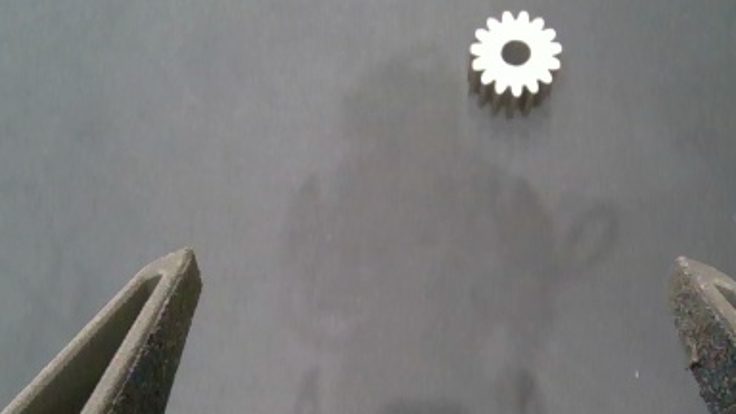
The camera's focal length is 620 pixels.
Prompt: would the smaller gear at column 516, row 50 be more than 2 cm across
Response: Yes

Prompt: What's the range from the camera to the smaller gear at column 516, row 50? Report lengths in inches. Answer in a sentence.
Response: From the viewpoint of this photo, the smaller gear at column 516, row 50 is 11.8 in away.

